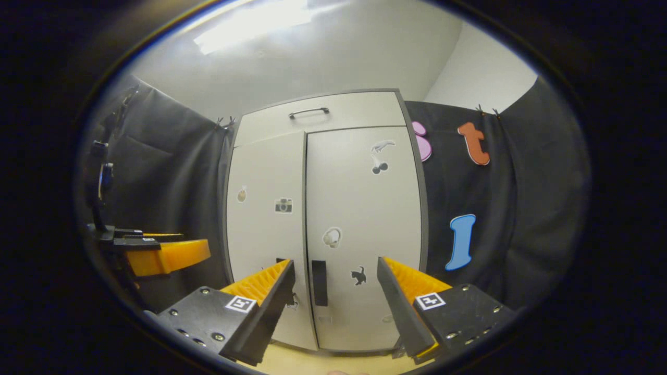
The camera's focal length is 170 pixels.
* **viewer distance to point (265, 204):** 0.39 metres
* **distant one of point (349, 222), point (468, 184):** point (468, 184)
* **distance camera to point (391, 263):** 0.13 metres
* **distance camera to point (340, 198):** 0.36 metres
